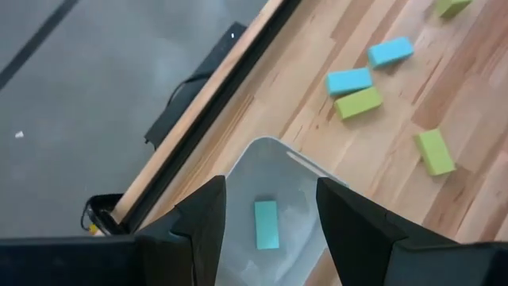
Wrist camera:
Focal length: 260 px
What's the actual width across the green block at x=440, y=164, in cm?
3.4
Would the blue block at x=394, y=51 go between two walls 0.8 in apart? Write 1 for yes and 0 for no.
0
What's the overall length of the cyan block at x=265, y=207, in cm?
6.1
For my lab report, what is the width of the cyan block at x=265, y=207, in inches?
1.1
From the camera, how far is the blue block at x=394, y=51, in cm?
37.8
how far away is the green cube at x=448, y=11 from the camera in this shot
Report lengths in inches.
15.4
